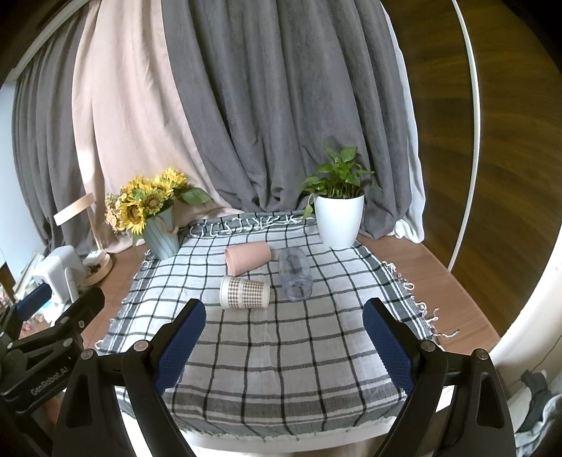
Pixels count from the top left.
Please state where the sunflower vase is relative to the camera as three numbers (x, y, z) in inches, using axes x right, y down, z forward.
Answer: (-14.9, -0.6, 23.1)
